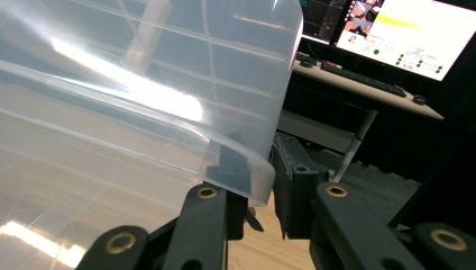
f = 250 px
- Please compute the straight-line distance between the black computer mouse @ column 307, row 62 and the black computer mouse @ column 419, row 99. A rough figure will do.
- 557 mm
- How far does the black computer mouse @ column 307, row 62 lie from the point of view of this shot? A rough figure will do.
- 1238 mm
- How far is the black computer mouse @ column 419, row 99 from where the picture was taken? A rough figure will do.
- 1155 mm
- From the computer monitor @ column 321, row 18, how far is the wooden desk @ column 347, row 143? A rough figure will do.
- 785 mm
